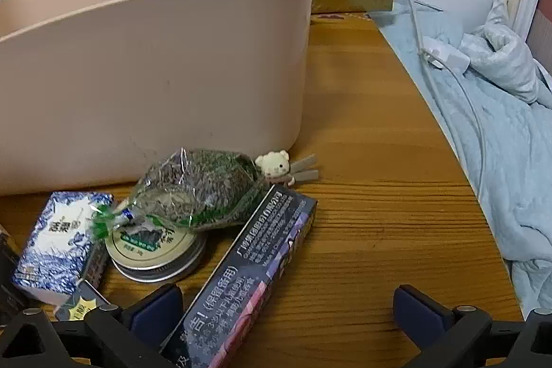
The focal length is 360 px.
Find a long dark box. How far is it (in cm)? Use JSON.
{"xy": [225, 308], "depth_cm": 13.5}
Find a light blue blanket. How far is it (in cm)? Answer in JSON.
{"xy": [531, 188], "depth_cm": 33.4}
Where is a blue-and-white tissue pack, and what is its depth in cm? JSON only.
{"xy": [59, 255], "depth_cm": 14.9}
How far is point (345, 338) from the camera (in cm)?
15.1
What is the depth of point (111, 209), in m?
0.158
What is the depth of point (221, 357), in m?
0.123
